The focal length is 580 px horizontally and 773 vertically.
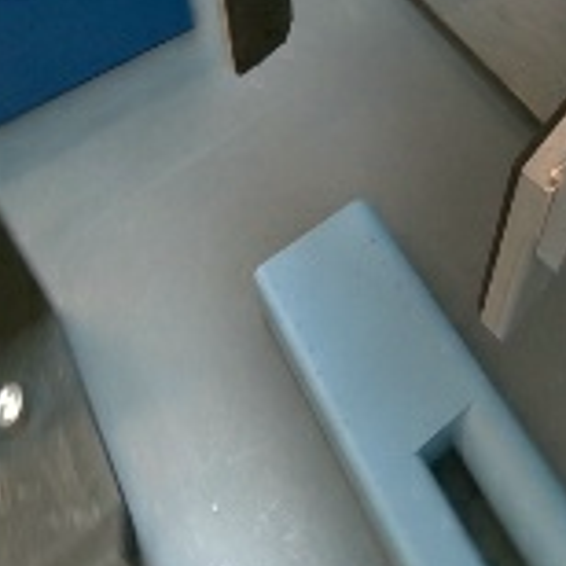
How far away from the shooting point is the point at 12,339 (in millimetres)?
228

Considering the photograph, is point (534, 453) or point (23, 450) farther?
point (23, 450)

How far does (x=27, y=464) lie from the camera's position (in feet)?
0.670

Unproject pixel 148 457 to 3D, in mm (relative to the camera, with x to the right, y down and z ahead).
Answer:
(-46, 46, 207)

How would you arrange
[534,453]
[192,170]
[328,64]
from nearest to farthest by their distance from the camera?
[534,453] < [192,170] < [328,64]

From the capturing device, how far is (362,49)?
29.3 cm

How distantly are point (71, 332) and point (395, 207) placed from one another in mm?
137

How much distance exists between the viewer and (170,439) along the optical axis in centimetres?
21.0

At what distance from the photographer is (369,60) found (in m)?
0.288

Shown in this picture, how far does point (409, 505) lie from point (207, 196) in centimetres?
13.9

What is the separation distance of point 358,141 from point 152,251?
0.099 meters

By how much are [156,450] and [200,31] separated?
18.0cm

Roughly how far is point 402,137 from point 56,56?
0.171 m

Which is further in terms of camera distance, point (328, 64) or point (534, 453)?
point (328, 64)

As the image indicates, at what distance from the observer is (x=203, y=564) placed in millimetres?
189

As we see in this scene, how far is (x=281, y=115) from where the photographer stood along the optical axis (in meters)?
0.277

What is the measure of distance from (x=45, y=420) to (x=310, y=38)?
18.8 centimetres

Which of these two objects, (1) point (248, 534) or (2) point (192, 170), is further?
(2) point (192, 170)

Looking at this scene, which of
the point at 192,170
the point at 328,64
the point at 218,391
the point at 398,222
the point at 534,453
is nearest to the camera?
the point at 534,453

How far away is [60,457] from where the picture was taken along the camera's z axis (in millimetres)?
204

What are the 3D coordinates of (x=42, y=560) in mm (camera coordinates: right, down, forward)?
(-75, 65, 189)

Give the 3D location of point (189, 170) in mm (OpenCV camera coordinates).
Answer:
(-42, -39, 267)

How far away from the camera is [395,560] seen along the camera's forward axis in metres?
0.170
